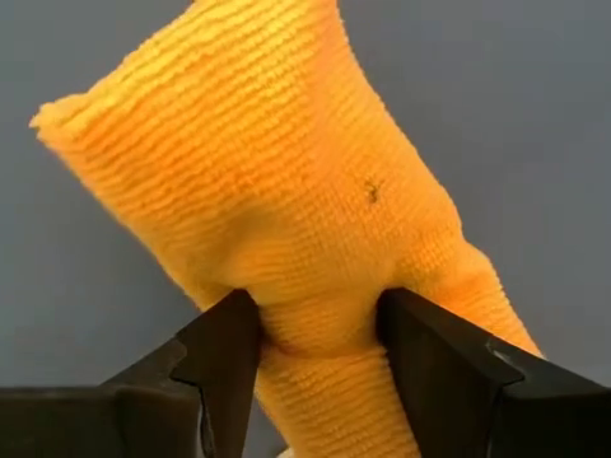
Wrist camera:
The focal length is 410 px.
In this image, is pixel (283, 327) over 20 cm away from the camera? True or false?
false

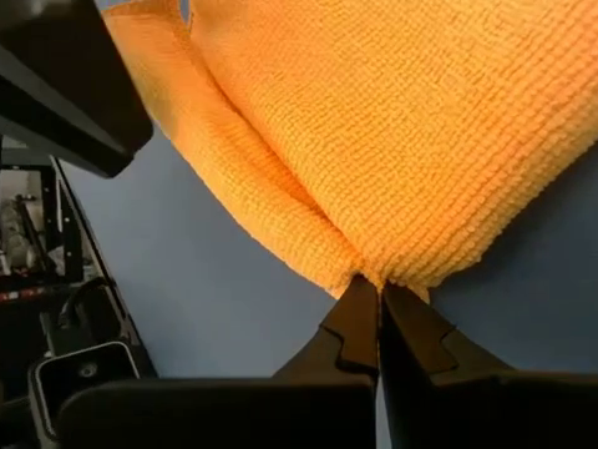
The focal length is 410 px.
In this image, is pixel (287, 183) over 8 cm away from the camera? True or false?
true

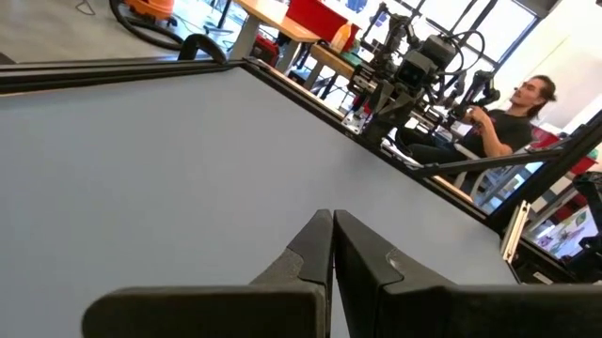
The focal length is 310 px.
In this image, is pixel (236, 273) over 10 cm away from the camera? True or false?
true

